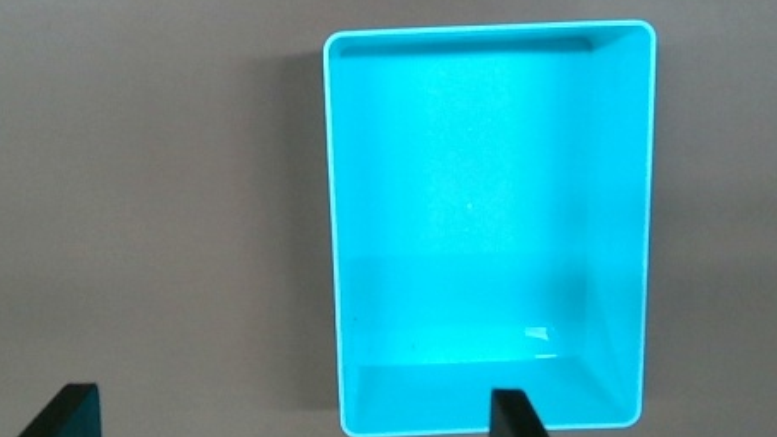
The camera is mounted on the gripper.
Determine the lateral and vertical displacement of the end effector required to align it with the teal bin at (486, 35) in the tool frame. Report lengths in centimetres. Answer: 12.2 centimetres right / 11.3 centimetres up.
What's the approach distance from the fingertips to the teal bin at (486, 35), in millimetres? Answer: 352 millimetres.
